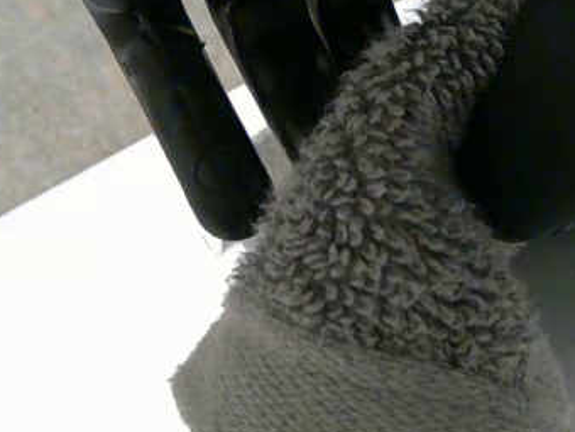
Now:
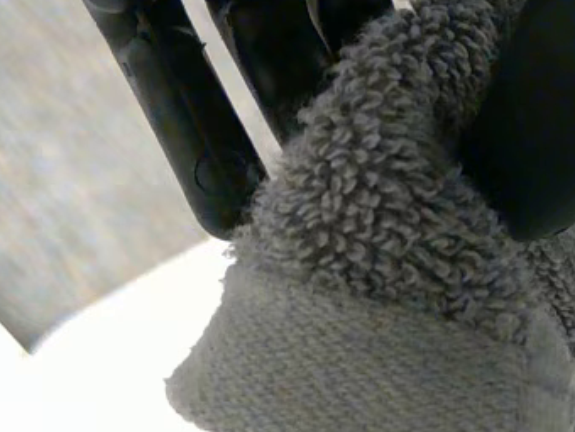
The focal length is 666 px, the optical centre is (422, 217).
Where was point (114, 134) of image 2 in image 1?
out of view
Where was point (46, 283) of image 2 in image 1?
out of view
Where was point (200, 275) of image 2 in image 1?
[91, 189]
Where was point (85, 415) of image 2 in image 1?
out of view
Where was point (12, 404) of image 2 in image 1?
out of view
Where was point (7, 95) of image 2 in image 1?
out of view
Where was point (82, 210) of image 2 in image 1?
out of view
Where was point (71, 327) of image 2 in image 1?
out of view
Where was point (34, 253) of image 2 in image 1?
out of view
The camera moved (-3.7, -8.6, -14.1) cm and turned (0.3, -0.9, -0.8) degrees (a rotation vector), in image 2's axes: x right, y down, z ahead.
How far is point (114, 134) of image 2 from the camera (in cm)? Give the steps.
Match in image 1: out of view, so can't triangulate
Estimated depth ≈ 70.4 cm
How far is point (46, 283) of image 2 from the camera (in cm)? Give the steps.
Match in image 1: out of view, so can't triangulate
Estimated depth ≈ 73.1 cm
